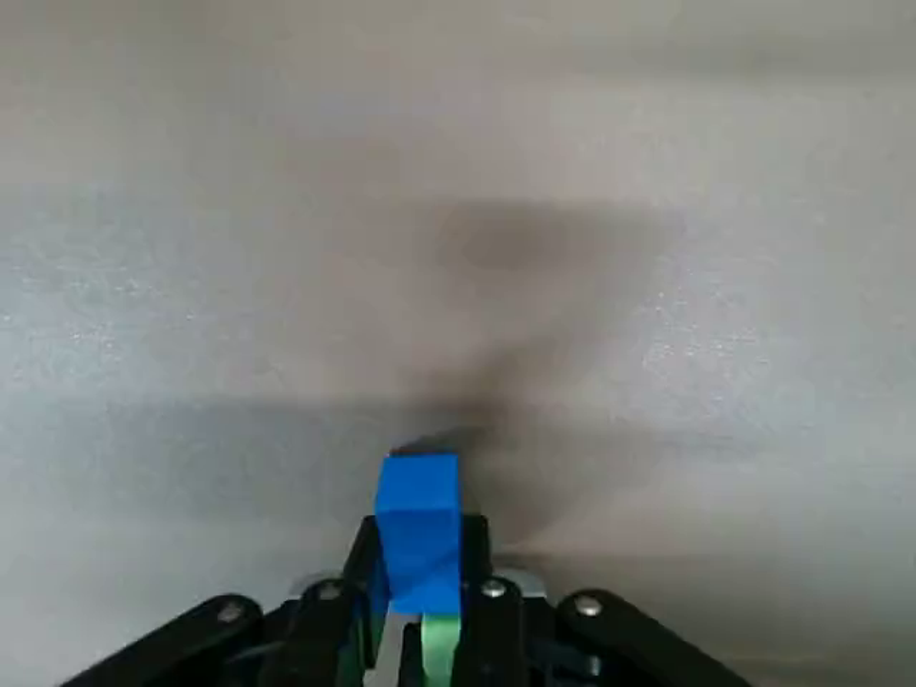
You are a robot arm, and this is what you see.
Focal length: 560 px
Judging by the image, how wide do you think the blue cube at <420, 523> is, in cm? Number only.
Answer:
1.8
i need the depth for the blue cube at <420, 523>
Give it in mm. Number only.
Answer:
123
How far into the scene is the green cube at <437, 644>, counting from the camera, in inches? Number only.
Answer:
5.4
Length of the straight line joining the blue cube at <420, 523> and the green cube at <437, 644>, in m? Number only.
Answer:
0.039
